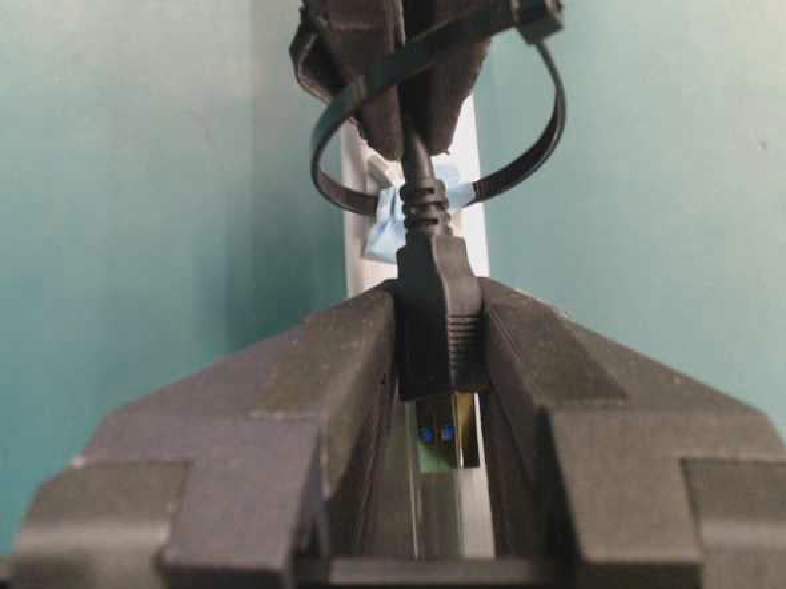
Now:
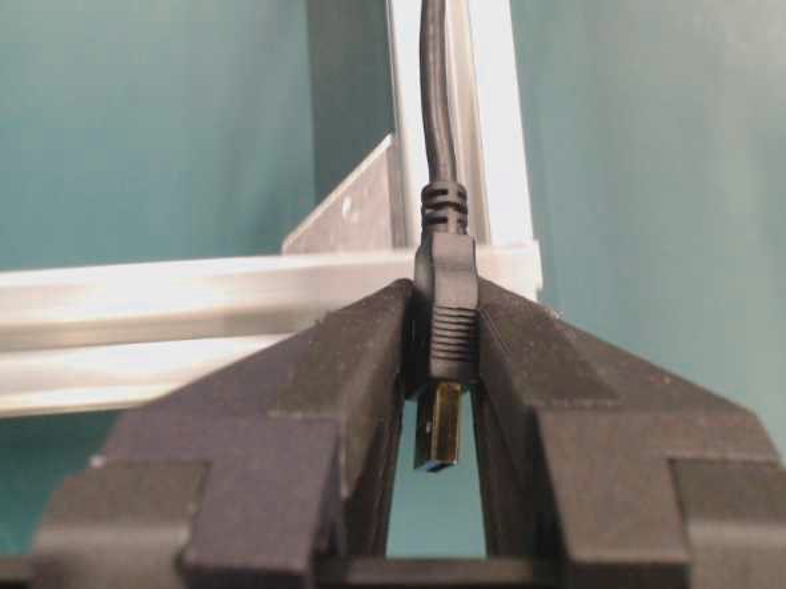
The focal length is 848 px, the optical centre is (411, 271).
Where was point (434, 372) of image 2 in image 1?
moved
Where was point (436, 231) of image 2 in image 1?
moved
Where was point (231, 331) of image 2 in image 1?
out of view
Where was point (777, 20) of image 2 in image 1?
out of view
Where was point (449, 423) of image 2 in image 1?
moved
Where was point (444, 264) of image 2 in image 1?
moved
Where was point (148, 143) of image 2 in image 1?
out of view
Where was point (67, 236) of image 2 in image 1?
out of view
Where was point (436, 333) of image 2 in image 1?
moved
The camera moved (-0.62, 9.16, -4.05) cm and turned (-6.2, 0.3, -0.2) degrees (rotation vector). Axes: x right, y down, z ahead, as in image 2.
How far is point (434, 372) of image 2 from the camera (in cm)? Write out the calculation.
In image 1: it moved, so can't triangulate
Depth: about 13.6 cm
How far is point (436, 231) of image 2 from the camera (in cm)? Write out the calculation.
In image 1: it moved, so can't triangulate
Depth: about 15.4 cm
